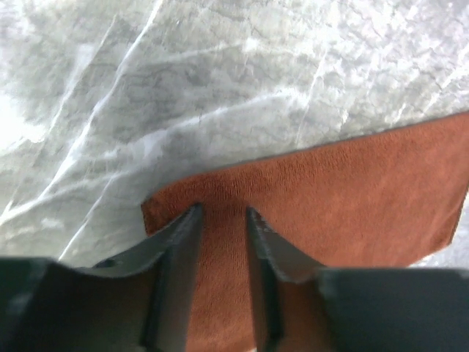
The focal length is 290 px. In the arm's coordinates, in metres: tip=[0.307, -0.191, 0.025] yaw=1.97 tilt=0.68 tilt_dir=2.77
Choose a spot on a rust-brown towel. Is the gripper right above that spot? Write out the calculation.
Rust-brown towel: pixel (371, 201)
Going straight down, the gripper lands at: (214, 203)
Error right in the picture ≈ 0.131 m
Error up in the picture ≈ -0.029 m
Picture right, in the arm's axes = (cos(yaw), sin(yaw)) = (cos(1.97), sin(1.97)) = (-0.389, 0.921)
Picture up, in the arm's axes = (-sin(yaw), cos(yaw)) = (-0.921, -0.389)
Move = error right × picture right + error up × picture up = 0.131 × (-0.389, 0.921) + (-0.029) × (-0.921, -0.389) = (-0.024, 0.132) m
Goal = tip + move = (0.307, -0.191) + (-0.024, 0.132) = (0.283, -0.059) m
Distance to move = √((-0.024)² + 0.132²) = 0.134 m
Lined up (within 0.02 m)? 0.134 ≥ 0.02, so no
